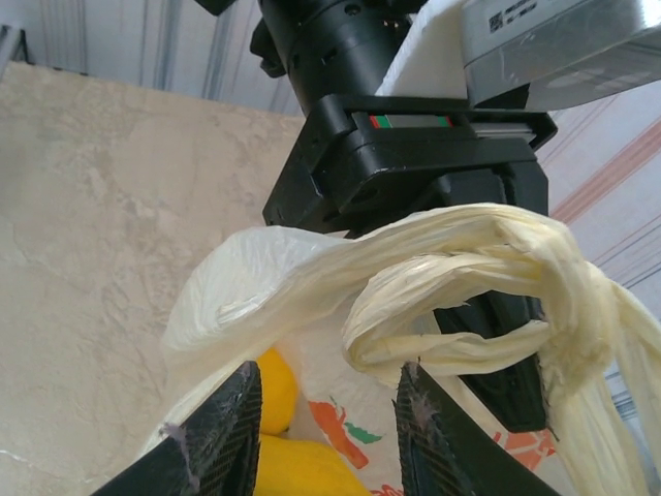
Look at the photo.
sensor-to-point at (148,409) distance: 315 mm
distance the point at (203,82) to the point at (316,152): 624 mm
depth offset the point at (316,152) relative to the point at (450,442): 47 mm
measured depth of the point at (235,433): 73 mm
